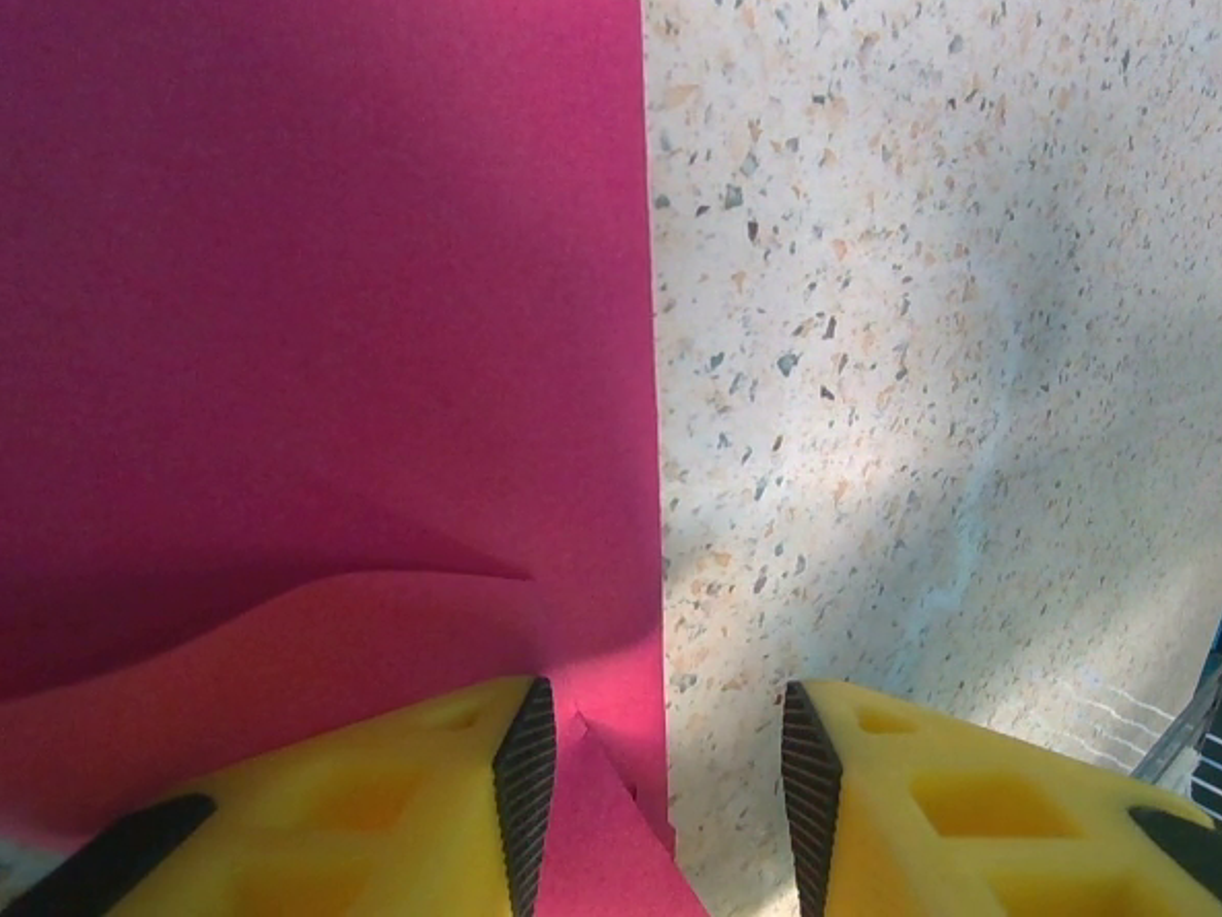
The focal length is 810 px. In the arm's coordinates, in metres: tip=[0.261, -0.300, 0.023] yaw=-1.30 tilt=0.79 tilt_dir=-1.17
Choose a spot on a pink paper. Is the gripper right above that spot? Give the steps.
Pink paper: at (324, 308)
Where the gripper would land: (611, 675)
Error right in the image ~ -0.027 m
Error up in the image ~ 0.051 m
Image right, in the arm's axes = (cos(yaw), sin(yaw)) = (cos(-1.30), sin(-1.30)) = (0.267, -0.964)
Image up, in the arm's axes = (-sin(yaw), cos(yaw)) = (0.964, 0.267)
Move = error right * image right + error up * image up = -0.027 * (0.267, -0.964) + 0.051 * (0.964, 0.267) = (0.042, 0.040) m
Goal = tip + move = (0.261, -0.300) + (0.042, 0.040) = (0.303, -0.260) m
Distance to move = sqrt(0.042**2 + 0.040**2) = 0.058 m
Lined up (within 0.02 m)? 0.058 >= 0.02, so no
